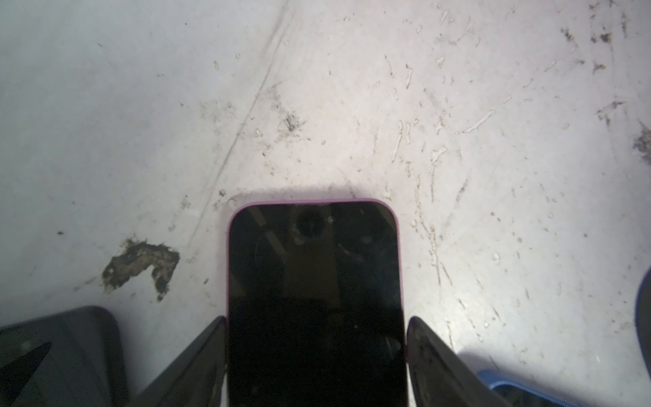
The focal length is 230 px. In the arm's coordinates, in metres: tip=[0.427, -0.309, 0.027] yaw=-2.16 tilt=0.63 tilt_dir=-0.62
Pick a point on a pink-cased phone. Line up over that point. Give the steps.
Pink-cased phone: at (314, 282)
Where the gripper would land: (318, 332)
Gap right in the image ≈ -0.001 m
Gap up in the image ≈ 0.020 m
Image right, in the arm's axes = (cos(yaw), sin(yaw)) = (cos(-2.16), sin(-2.16)) = (-0.556, -0.831)
Image up, in the arm's axes = (-sin(yaw), cos(yaw)) = (0.831, -0.556)
Move = gap right * image right + gap up * image up = -0.001 * (-0.556, -0.831) + 0.020 * (0.831, -0.556) = (0.017, -0.010) m
Target = tip + move = (0.427, -0.309) + (0.017, -0.010) = (0.444, -0.319) m
Distance to move = sqrt(0.017^2 + (-0.010)^2) = 0.01972 m
Lined up before moving (within 0.02 m)? 0.01972 < 0.02, so yes
